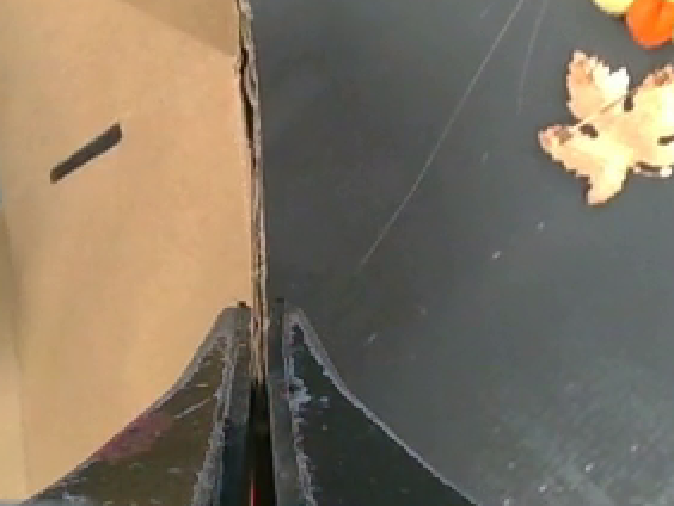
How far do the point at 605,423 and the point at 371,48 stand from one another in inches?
5.55

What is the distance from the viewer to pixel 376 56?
0.309 metres

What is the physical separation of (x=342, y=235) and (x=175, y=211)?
0.379ft

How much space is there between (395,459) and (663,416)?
9.05 inches

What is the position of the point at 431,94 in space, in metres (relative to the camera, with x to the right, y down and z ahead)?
(0.031, -0.052, 0.306)

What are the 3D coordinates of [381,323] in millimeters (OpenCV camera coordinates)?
(14, 23, 308)

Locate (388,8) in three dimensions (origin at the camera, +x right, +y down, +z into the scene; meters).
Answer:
(0.017, -0.081, 0.308)

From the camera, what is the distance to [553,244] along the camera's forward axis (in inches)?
11.86

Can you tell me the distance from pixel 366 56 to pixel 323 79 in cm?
1.6

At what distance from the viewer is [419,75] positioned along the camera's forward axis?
0.307 m

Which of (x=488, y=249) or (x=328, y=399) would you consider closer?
(x=328, y=399)

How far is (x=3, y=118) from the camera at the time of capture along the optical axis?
11.85 inches

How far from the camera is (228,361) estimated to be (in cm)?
11.7

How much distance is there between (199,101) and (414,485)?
0.392 ft

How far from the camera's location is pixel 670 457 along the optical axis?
297 mm

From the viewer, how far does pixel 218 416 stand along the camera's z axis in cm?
9.9

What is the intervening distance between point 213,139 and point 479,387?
15.4 cm

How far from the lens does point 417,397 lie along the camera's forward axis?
30.7 centimetres

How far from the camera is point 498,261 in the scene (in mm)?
303
